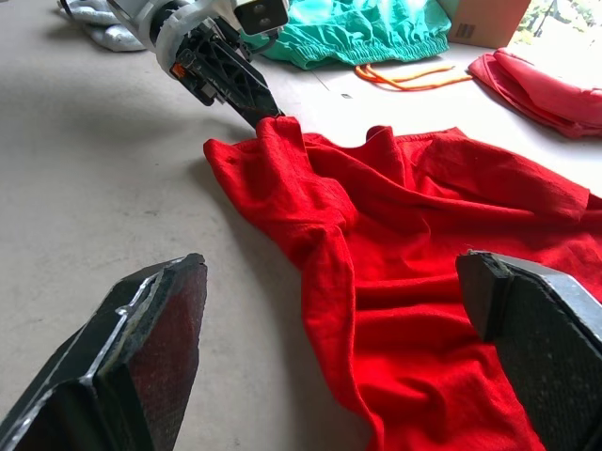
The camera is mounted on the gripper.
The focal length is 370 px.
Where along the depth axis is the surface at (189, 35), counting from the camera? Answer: About 28 cm
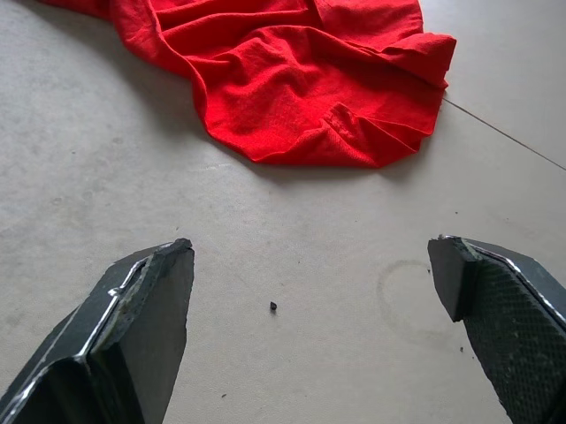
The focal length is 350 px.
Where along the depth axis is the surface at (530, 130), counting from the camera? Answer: About 26 cm
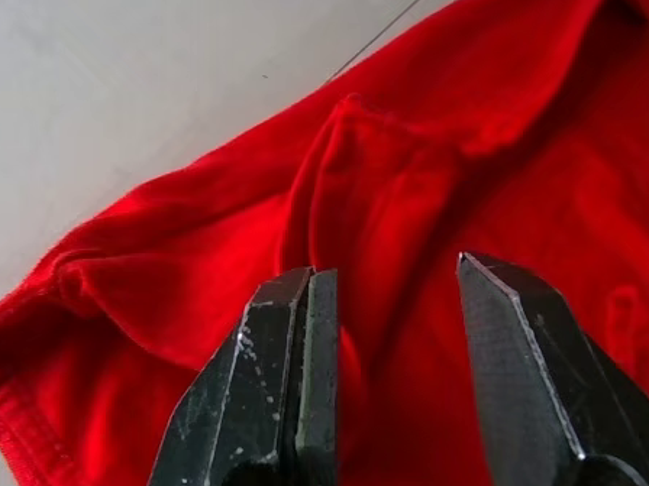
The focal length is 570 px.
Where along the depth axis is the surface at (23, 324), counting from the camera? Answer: About 13 cm
